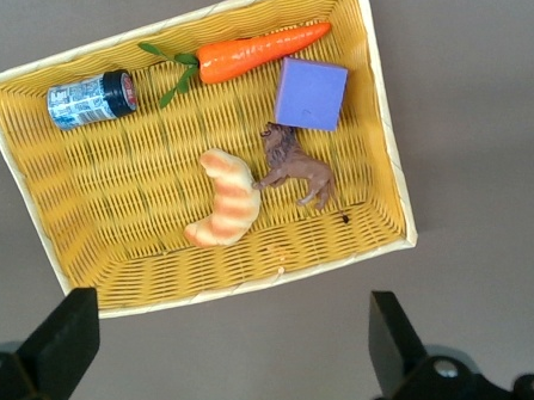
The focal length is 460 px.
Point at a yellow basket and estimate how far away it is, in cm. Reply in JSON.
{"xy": [114, 190], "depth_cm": 53.2}
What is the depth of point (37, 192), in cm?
48.8
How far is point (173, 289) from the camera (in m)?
0.512
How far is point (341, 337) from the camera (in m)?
0.574
